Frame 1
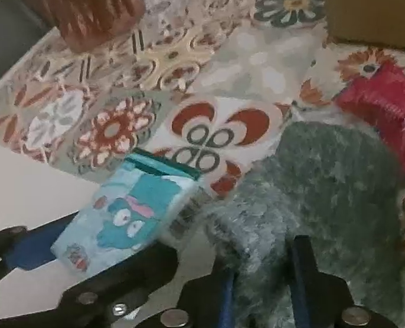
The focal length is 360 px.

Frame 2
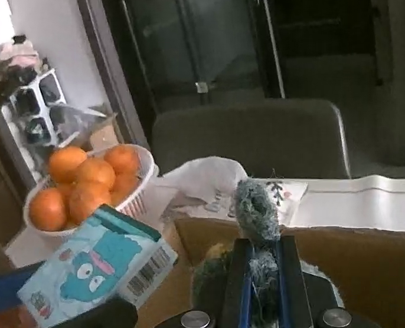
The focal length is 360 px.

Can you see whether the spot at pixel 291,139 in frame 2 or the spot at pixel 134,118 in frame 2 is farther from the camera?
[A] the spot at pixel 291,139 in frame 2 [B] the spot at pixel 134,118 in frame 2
[B] the spot at pixel 134,118 in frame 2
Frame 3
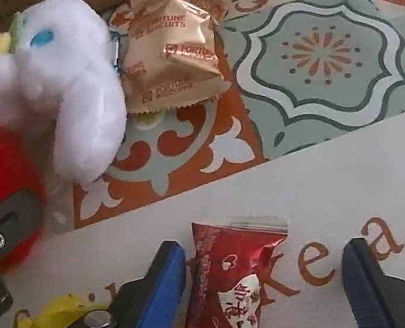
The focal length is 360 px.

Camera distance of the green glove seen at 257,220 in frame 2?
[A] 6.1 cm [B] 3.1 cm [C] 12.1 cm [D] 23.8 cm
[C] 12.1 cm
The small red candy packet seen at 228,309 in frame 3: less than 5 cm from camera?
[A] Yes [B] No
[B] No
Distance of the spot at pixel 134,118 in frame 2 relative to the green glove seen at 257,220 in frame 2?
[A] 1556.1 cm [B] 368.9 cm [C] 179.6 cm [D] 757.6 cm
[C] 179.6 cm
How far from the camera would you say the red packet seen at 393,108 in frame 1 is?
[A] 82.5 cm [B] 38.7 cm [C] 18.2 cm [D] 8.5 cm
[C] 18.2 cm
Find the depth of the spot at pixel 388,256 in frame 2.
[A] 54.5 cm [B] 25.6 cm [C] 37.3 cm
[B] 25.6 cm
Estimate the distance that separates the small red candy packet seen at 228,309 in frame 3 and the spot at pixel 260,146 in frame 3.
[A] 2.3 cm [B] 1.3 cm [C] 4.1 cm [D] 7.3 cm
[D] 7.3 cm
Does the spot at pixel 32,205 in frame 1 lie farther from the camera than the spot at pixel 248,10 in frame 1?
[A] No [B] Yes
[A] No
